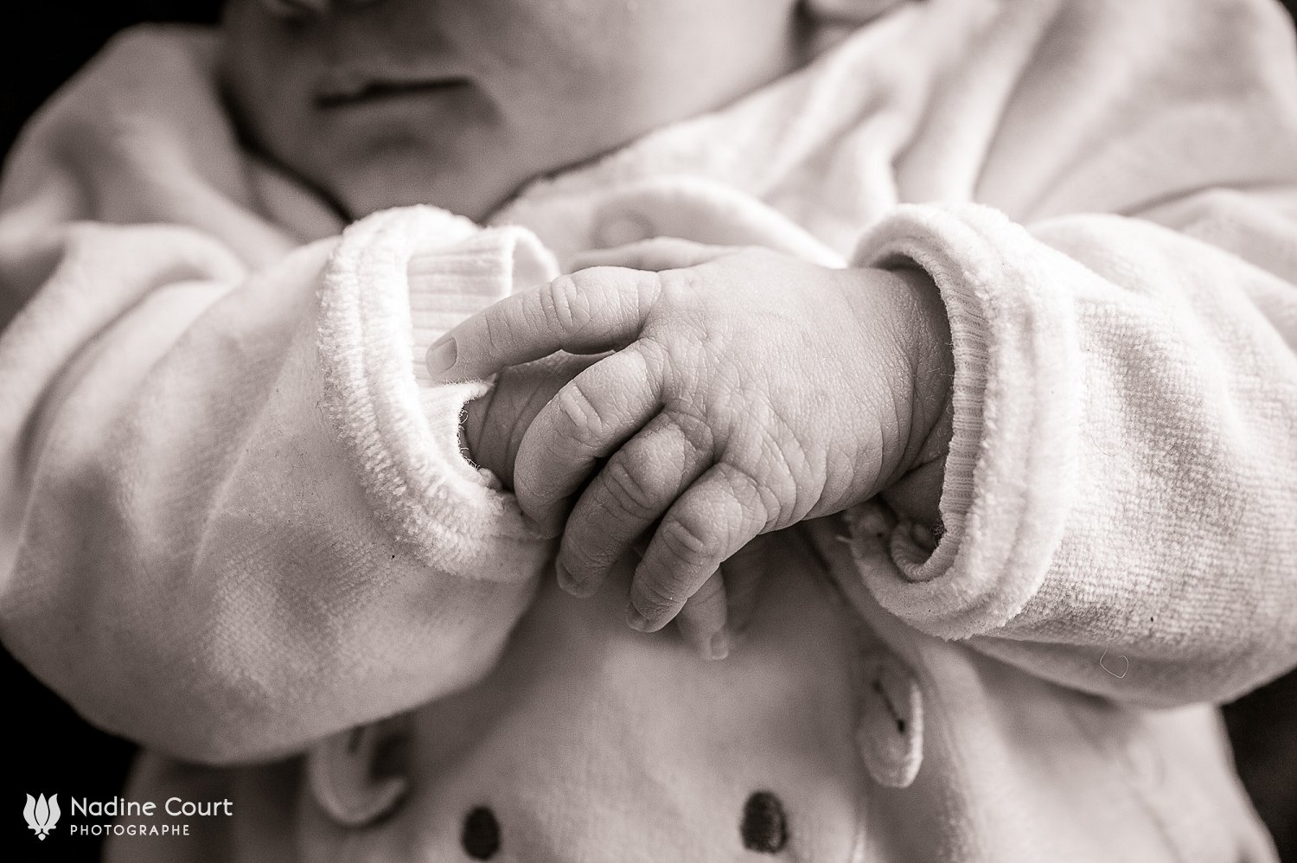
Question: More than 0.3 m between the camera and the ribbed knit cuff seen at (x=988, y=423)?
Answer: nope

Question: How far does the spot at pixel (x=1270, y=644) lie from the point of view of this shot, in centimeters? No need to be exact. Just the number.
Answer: 20

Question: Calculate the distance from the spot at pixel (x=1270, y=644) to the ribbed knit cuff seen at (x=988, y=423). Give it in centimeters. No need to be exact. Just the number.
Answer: 6

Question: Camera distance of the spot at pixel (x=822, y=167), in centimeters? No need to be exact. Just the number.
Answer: 25

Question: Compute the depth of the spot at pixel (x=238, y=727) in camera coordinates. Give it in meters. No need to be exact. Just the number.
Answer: 0.21

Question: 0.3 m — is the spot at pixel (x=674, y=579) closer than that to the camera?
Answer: yep

